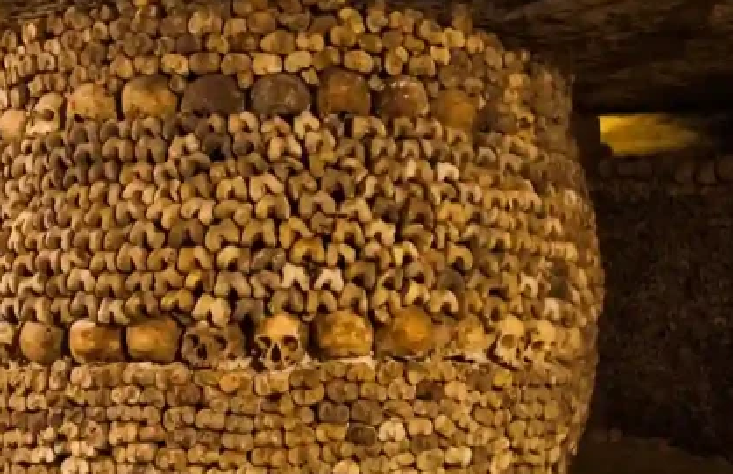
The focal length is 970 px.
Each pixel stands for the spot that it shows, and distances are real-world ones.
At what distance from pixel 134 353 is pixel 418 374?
720 mm

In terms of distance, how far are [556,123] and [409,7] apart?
2.09 feet

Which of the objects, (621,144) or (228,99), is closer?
(228,99)

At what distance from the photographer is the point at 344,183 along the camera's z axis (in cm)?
247

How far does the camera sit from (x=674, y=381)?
15.7 feet

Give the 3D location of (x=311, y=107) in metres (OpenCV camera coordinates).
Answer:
(-0.14, -0.33, 2.52)

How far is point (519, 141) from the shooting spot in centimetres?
280

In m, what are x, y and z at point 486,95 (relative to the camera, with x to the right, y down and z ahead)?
(0.34, -0.39, 2.74)

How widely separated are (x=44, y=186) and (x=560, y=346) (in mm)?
1492

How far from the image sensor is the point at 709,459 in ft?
15.1

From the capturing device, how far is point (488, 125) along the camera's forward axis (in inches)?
108

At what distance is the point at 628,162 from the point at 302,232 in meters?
2.93

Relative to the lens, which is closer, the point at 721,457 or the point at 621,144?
the point at 721,457

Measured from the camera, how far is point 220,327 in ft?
7.87

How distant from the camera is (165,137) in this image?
249 centimetres

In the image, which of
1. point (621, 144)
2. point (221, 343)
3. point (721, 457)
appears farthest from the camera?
point (621, 144)

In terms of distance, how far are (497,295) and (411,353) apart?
316 millimetres

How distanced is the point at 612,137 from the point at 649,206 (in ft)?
4.34

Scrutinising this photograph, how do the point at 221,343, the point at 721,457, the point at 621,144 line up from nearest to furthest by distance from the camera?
the point at 221,343 → the point at 721,457 → the point at 621,144

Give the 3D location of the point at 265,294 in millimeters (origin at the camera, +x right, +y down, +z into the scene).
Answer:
(-250, 143, 2413)

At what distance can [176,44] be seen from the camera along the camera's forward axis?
100 inches

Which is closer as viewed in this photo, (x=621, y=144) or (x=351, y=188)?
(x=351, y=188)

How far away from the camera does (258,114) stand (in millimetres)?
2488
